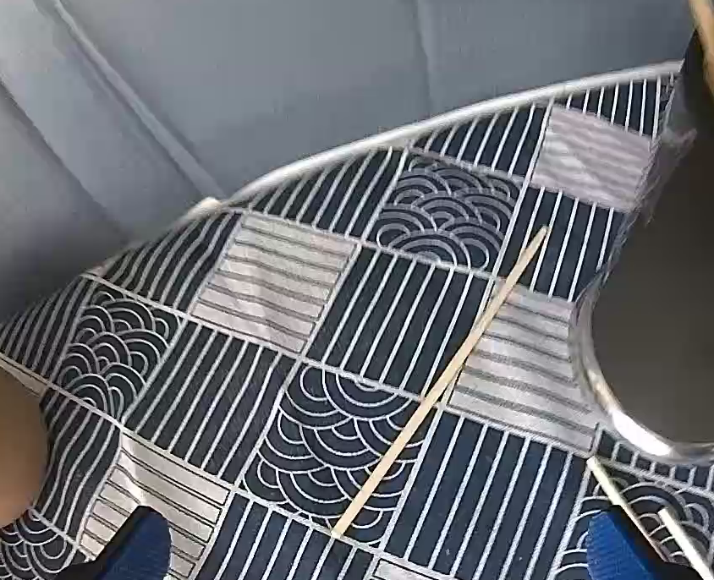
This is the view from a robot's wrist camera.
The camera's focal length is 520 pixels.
What depth would a depth sensor at the camera report for pixel [510, 524]? Answer in mm. Just the number.
=> 195
What depth would a depth sensor at the camera report for pixel [288, 355]? Answer in mm. Just the number.
=> 250
What depth would a depth sensor at the camera report for pixel [353, 538]? Answer in mm. Just the number.
=> 202
What depth would a depth sensor at the camera report for pixel [502, 560]? Answer in mm. Just the number.
=> 188
